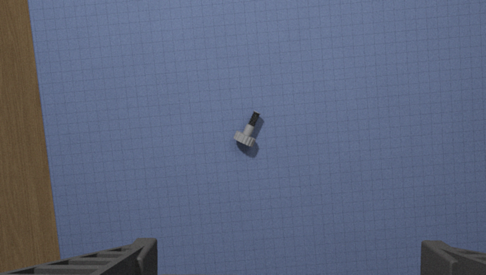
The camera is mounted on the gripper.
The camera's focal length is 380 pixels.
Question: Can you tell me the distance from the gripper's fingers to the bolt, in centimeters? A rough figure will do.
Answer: About 29 cm

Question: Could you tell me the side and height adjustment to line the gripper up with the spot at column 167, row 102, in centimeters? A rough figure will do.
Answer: Left: 11 cm / up: 7 cm

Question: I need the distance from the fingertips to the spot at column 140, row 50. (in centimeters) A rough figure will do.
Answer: About 36 cm

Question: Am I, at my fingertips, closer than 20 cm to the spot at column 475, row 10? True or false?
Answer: False

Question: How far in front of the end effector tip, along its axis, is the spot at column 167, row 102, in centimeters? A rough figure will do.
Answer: About 31 cm

